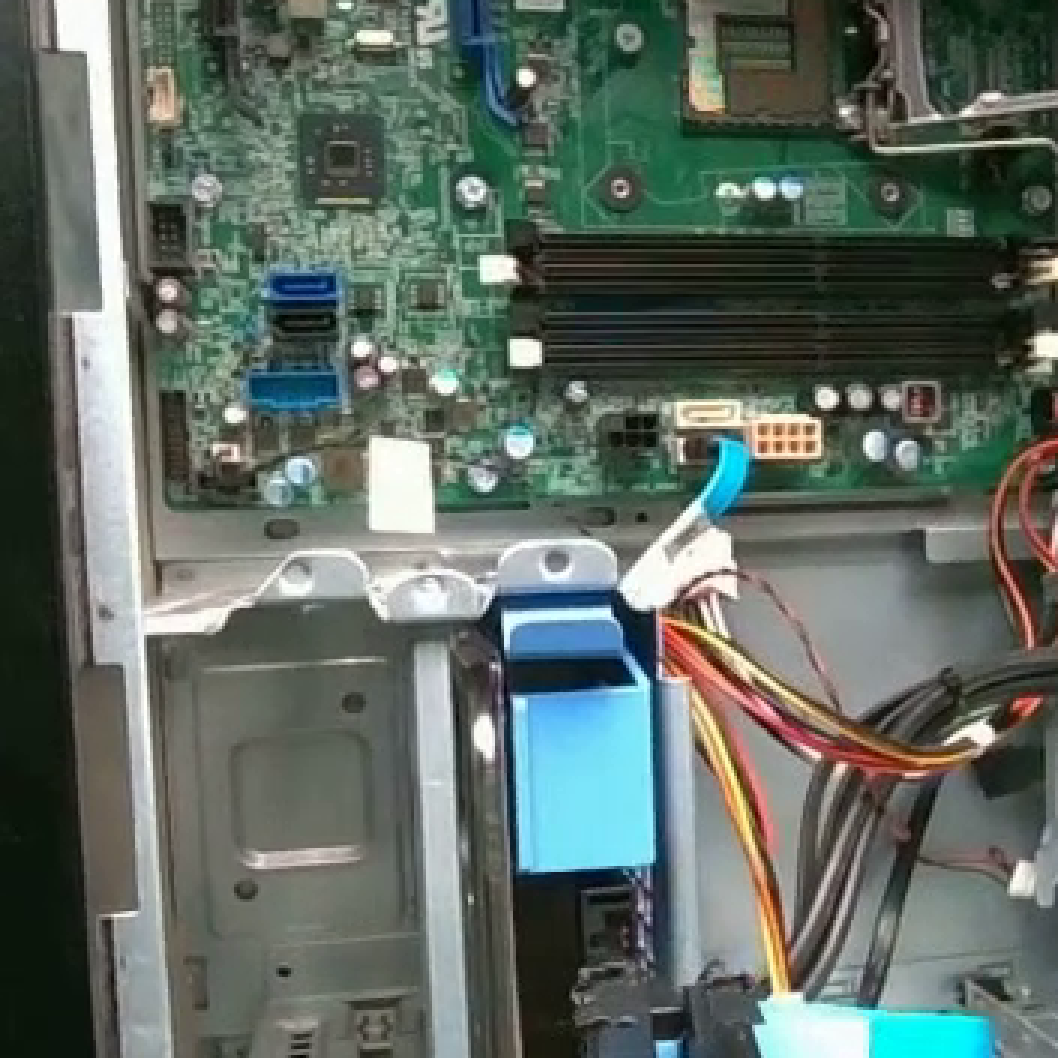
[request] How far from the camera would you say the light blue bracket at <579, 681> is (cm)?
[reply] around 17.8 centimeters
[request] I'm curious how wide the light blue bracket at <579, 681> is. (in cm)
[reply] around 2.1 centimeters
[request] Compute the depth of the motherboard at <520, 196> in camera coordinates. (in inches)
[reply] around 12.2 inches
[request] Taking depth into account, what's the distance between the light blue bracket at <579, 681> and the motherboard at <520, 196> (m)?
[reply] around 0.178 meters
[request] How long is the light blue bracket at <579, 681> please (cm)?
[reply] around 3.9 centimeters
